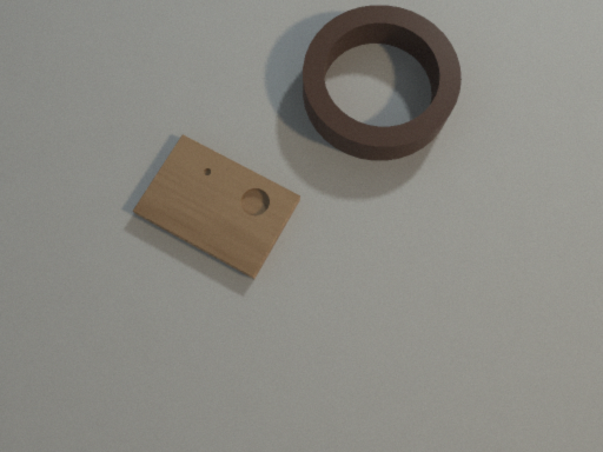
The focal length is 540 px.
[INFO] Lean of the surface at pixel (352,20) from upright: 89°
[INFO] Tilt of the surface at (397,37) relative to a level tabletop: 90°
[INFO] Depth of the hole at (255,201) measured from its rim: 0.004 m
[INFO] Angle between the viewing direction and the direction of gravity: 15°
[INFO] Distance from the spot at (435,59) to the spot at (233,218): 0.170 m
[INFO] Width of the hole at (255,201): 0.019 m
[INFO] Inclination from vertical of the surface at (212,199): 90°
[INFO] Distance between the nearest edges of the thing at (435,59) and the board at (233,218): 0.044 m
